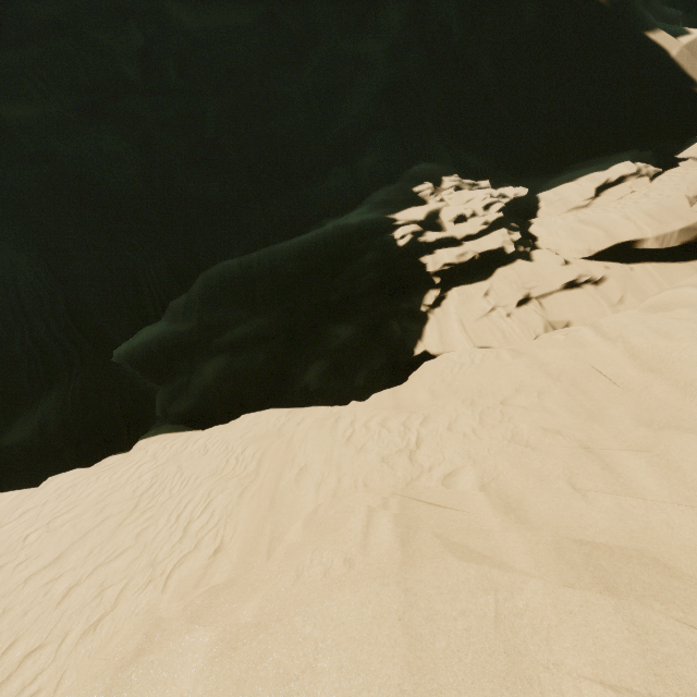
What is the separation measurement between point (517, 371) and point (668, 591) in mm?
4374

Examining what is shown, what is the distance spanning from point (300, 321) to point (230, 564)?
11.1 meters

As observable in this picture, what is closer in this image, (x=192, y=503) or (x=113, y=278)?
(x=192, y=503)

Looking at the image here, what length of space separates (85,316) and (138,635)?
21665mm

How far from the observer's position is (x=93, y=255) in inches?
730

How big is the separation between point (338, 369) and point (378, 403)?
697cm

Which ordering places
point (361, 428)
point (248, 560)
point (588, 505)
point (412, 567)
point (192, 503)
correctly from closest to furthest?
1. point (412, 567)
2. point (588, 505)
3. point (248, 560)
4. point (361, 428)
5. point (192, 503)

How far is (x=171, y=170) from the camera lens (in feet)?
59.3

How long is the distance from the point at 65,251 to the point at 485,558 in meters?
24.0

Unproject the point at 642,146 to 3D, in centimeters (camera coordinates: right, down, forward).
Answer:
(1395, -960, 1656)

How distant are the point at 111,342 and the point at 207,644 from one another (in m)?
22.7

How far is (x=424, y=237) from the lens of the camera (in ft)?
46.3

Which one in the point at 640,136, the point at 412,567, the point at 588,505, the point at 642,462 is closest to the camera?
the point at 412,567

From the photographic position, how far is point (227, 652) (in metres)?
2.19

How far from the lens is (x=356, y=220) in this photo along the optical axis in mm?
14734

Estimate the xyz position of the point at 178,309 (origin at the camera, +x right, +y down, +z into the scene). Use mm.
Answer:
(-8314, -1886, 17000)

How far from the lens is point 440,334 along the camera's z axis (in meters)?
12.4

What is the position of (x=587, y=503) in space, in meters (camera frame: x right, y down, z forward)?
(2.09, 1.36, 3.05)

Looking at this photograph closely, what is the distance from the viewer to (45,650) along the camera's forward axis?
500 cm

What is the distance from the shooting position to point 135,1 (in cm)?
1694

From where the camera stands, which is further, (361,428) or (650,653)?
(361,428)

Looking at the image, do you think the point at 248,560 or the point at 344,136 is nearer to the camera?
the point at 248,560

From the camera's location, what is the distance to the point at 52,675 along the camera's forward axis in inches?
183
